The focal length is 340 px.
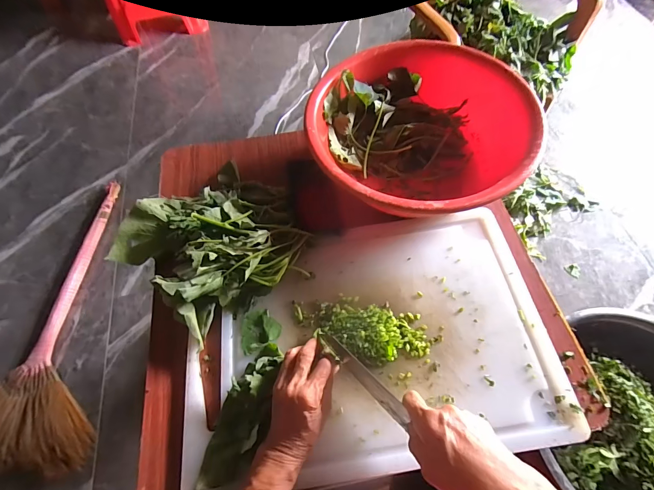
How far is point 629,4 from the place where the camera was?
66.47 inches

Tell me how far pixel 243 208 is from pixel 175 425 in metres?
0.299

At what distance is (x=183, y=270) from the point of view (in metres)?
0.473

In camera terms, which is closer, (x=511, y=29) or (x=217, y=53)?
(x=511, y=29)

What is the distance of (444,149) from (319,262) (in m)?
0.303

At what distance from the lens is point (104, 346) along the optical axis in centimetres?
87.0

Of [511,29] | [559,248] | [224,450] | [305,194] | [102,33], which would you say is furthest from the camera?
[102,33]

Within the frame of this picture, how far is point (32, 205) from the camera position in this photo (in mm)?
1055

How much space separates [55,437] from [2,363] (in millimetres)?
257

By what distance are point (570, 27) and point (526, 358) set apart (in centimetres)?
91.1

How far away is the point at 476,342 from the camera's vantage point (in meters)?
0.448

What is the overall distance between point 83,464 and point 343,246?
77.3 cm

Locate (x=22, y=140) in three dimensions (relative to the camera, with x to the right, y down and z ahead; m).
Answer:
(-1.054, -0.362, 1.169)

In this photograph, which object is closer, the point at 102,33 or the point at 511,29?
the point at 511,29

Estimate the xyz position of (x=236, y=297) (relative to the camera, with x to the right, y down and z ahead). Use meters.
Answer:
(-0.130, 0.075, 0.486)

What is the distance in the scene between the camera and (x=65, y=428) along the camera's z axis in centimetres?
75.7

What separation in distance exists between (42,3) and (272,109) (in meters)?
1.255

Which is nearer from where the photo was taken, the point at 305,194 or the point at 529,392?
the point at 529,392

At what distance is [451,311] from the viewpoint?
0.468 metres

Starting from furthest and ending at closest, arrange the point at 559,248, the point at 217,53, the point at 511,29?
the point at 217,53 > the point at 559,248 > the point at 511,29

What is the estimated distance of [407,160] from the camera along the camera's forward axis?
0.596 m

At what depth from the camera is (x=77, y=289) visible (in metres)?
0.921

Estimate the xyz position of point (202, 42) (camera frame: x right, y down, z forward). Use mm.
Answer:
(-566, -923, 1530)
